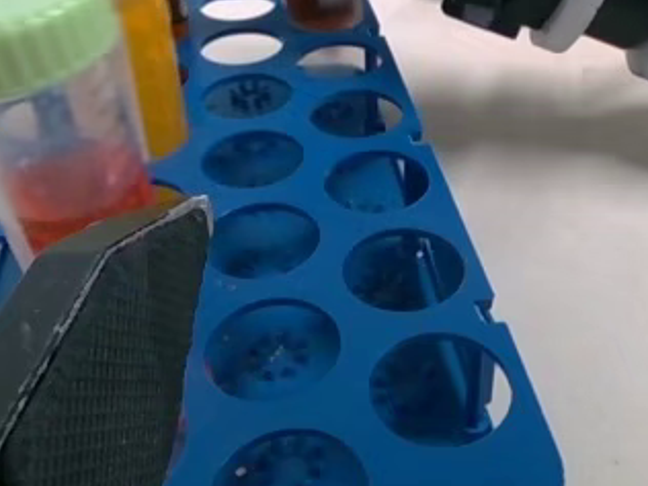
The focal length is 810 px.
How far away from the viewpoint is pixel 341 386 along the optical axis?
0.165 meters

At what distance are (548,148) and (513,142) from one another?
1.3cm

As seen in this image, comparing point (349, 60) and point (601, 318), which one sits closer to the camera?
point (601, 318)

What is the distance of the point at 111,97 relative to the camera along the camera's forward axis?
15.9cm

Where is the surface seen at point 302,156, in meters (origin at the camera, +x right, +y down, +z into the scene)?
(-0.006, -0.025, 0.232)

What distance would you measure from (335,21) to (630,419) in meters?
0.172

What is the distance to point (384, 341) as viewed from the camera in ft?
0.570

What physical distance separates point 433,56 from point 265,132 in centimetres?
13.6

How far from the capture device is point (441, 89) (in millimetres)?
330

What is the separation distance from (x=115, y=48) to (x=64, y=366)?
3.95 inches

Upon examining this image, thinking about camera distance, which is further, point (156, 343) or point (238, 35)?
point (238, 35)

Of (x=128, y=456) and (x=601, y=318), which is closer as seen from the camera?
(x=128, y=456)

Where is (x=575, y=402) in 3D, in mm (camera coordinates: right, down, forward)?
(65, 42, 207)

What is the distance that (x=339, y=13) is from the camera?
0.291 meters

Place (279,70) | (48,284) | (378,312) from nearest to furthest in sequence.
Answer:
(48,284)
(378,312)
(279,70)

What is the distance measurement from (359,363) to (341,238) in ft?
0.137

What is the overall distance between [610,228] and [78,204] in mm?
168

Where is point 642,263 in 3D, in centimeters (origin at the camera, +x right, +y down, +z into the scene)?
(9.9, 0.7, 24.2)

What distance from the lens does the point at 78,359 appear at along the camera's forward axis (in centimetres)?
7.1

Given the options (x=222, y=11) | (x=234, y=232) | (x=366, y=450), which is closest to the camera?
(x=366, y=450)

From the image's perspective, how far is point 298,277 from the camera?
7.56 inches

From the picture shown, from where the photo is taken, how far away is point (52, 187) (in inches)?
6.38

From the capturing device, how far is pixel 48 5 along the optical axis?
145 mm
